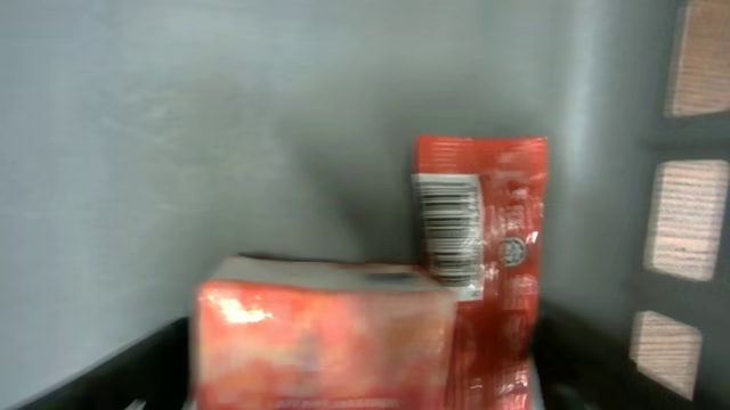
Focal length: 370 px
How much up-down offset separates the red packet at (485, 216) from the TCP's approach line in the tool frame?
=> up 3.1 centimeters
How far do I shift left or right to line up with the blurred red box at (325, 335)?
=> left 0.7 centimeters
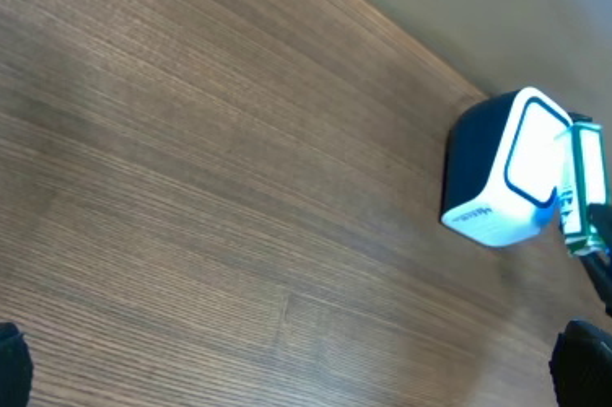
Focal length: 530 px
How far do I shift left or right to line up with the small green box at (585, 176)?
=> right 22.7 centimeters
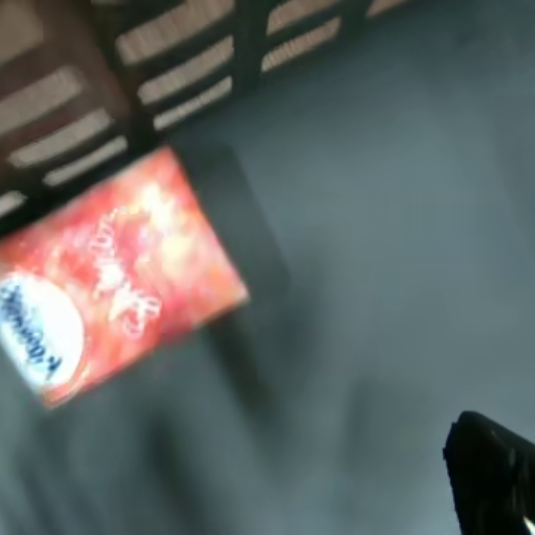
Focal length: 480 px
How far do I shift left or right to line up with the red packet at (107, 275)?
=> left 3.4 centimeters
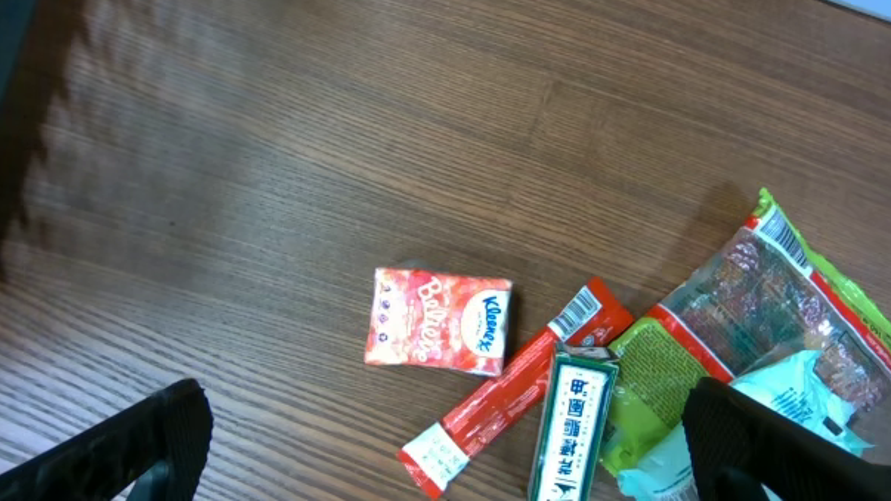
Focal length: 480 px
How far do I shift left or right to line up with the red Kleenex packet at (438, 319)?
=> left 0.6 centimeters
